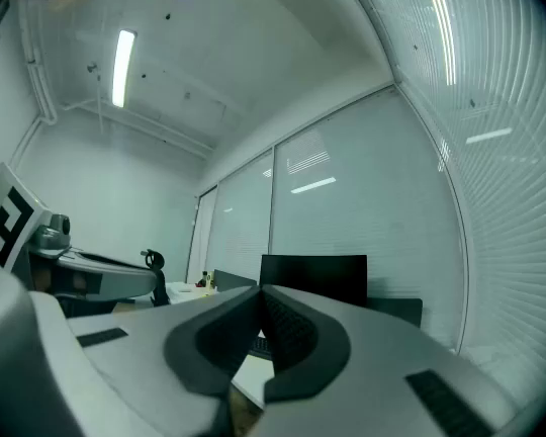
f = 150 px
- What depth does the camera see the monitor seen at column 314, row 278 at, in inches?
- The depth is 30.0 in.
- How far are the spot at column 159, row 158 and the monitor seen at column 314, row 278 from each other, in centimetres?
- I get 357.1 cm.
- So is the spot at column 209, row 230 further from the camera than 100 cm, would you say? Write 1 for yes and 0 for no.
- 1
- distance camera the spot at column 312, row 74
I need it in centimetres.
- I'd estimate 134.2 cm.
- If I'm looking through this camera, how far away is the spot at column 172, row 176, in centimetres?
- I'd say 277.1 cm.
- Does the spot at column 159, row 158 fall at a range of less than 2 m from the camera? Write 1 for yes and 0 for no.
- 0
